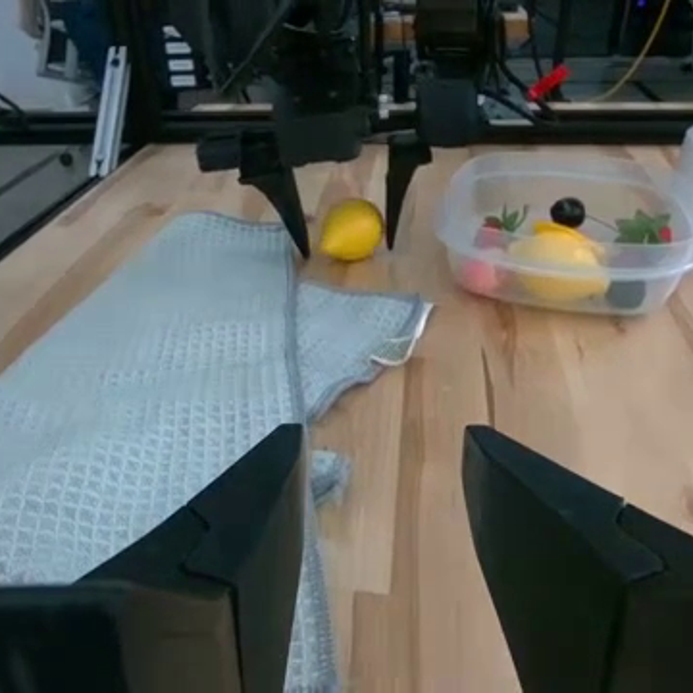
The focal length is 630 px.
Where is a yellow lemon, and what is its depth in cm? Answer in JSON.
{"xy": [353, 228], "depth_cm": 44.2}
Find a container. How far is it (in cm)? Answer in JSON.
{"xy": [563, 272], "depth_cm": 35.9}
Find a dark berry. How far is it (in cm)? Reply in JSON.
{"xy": [570, 203], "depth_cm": 47.1}
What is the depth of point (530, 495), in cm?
8.1
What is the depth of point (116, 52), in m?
0.672
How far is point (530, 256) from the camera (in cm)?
36.7
